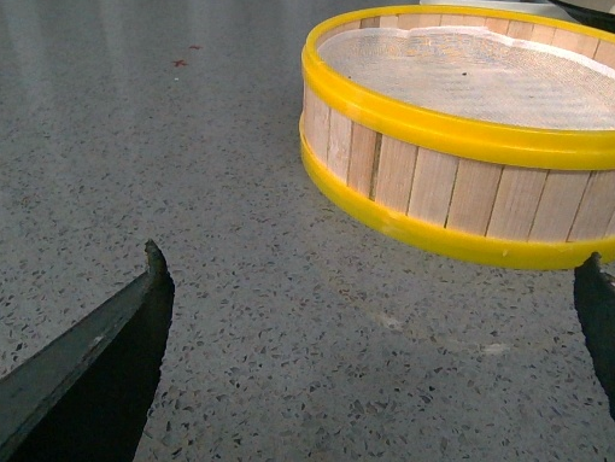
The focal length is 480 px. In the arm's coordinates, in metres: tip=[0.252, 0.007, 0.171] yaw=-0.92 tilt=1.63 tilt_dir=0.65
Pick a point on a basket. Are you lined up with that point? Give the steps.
Basket: pixel (504, 196)
Where the gripper would land if lowered vertically: below the picture
Offset right in the picture: about 0.067 m
Offset up in the picture: about 0.095 m
Picture right, in the arm's axes = (cos(yaw), sin(yaw)) = (cos(-0.92), sin(-0.92)) = (0.606, -0.796)
Picture up, in the arm's axes = (-sin(yaw), cos(yaw)) = (0.796, 0.606)
Move = offset right * picture right + offset up * picture up = 0.067 * (0.606, -0.796) + 0.095 * (0.796, 0.606) = (0.116, 0.004) m
New position = tip + move = (0.252, 0.007) + (0.116, 0.004) = (0.368, 0.011) m
Length of the move = sqrt(0.116^2 + 0.004^2) = 0.116 m
Lined up (within 0.02 m)? 0.116 >= 0.02, so no
